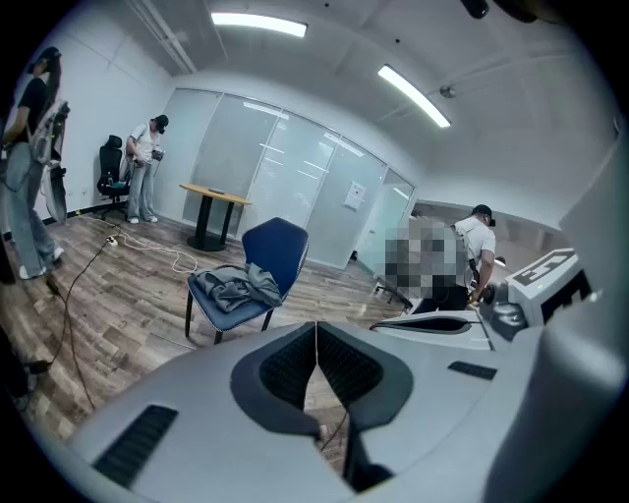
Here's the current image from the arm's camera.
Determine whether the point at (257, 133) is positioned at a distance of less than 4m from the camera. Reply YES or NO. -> YES
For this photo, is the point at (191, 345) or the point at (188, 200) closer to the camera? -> The point at (191, 345)
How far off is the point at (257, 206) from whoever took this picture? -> 2.33m
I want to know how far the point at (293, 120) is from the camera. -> 1.95m
